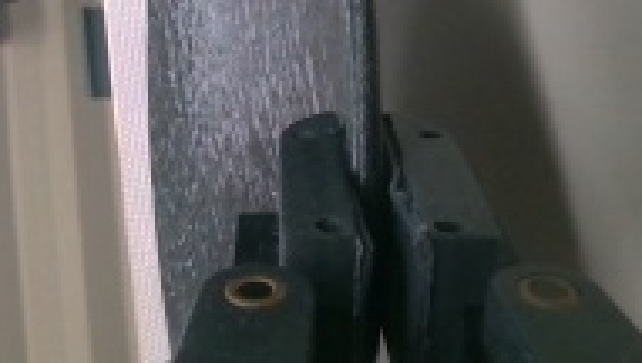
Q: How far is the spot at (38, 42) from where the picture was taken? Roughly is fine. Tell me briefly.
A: The spot at (38, 42) has a depth from the camera of 59 inches.
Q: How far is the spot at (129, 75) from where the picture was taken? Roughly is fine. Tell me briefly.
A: The spot at (129, 75) has a depth from the camera of 19 inches.
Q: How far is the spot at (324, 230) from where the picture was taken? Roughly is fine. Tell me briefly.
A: The spot at (324, 230) has a depth from the camera of 3 inches.
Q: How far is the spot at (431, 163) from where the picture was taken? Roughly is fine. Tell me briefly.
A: The spot at (431, 163) has a depth from the camera of 4 inches.
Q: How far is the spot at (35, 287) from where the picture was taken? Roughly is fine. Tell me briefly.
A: The spot at (35, 287) has a depth from the camera of 56 inches.
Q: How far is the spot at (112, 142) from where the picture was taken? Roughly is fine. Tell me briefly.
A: The spot at (112, 142) has a depth from the camera of 62 inches.
